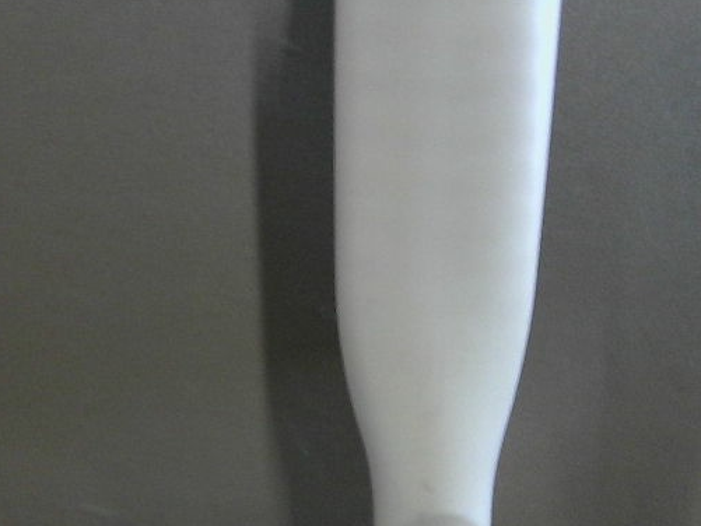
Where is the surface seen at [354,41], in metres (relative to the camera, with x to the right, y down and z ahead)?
(0.001, -0.055, 0.161)

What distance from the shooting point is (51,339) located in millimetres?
184

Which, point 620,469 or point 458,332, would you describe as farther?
point 620,469

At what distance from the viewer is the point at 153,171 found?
18.0cm

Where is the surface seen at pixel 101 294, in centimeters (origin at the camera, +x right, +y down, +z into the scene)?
(-7.0, 0.9, 18.3)

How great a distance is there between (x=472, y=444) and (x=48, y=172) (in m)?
0.13

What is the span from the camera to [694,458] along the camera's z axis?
190mm

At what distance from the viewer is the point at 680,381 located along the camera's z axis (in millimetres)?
187

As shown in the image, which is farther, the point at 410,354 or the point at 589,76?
the point at 589,76

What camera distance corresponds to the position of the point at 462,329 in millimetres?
152

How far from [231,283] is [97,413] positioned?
0.177 ft

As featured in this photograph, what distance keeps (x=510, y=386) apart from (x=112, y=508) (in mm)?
120

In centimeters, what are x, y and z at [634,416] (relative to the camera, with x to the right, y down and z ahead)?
(8.4, 4.5, 18.8)

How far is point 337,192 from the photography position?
165 millimetres

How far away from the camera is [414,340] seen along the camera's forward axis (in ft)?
0.50

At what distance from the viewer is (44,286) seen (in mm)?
183

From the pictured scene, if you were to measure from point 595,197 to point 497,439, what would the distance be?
0.07 meters

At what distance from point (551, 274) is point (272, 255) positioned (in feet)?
0.26

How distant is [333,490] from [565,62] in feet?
0.46

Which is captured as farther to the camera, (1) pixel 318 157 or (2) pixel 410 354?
(1) pixel 318 157

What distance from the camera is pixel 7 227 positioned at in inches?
7.13
